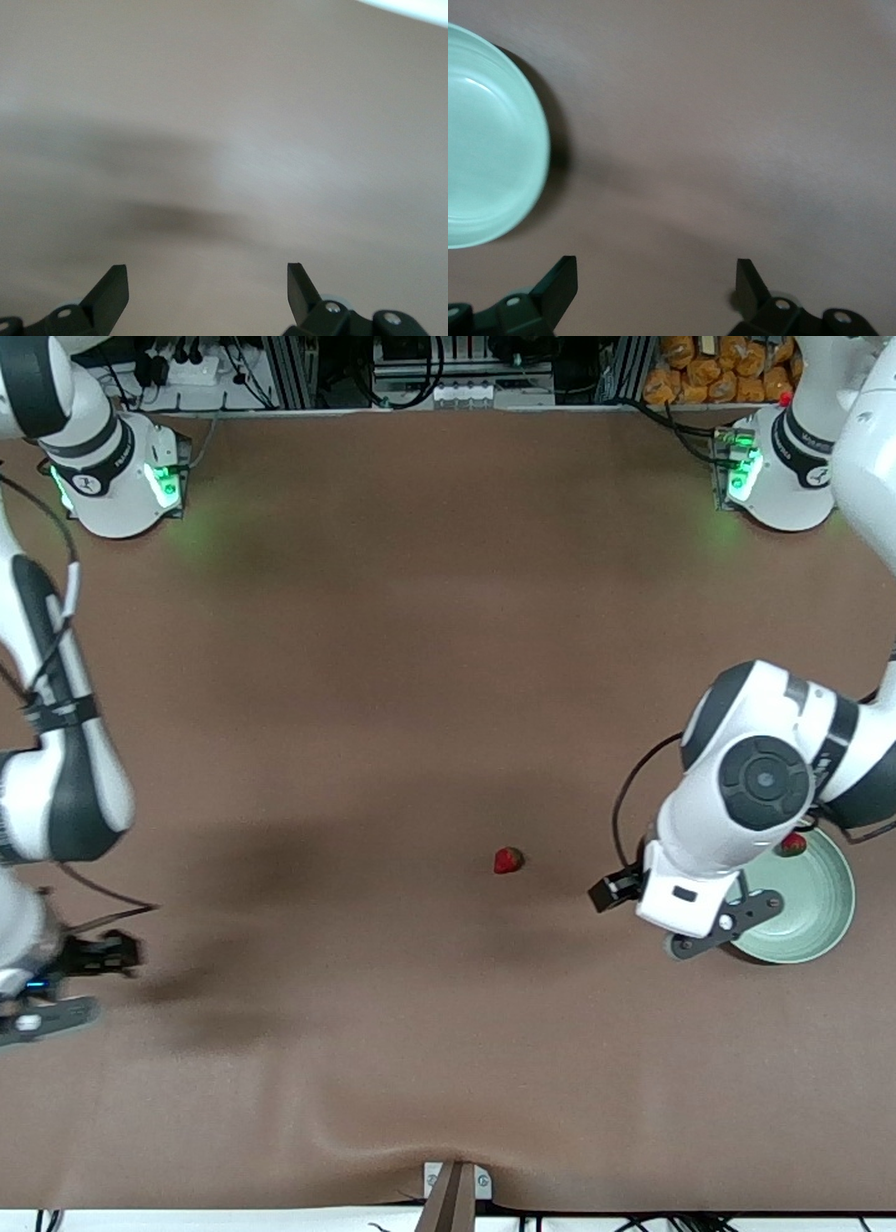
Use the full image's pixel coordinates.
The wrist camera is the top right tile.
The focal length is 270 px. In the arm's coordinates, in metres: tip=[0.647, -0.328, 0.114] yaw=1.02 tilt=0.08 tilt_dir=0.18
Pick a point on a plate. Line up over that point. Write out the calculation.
Plate: at (490, 147)
Spot straight below the gripper: (658, 215)
Gap right in the picture ≈ -0.157 m
Gap up in the picture ≈ 0.075 m
Picture right, in the arm's axes = (cos(yaw), sin(yaw)) = (cos(1.02), sin(1.02)) = (0.523, 0.852)
Picture up, in the arm's axes = (-sin(yaw), cos(yaw)) = (-0.852, 0.523)
Move = gap right × picture right + gap up × picture up = -0.157 × (0.523, 0.852) + 0.075 × (-0.852, 0.523) = (-0.146, -0.095) m
Goal = tip + move = (0.647, -0.328) + (-0.146, -0.095) = (0.501, -0.423) m
Length of the move = √((-0.146)² + (-0.095)²) = 0.174 m
Lined up before the move (within 0.02 m)? 0.174 ≥ 0.02, so no
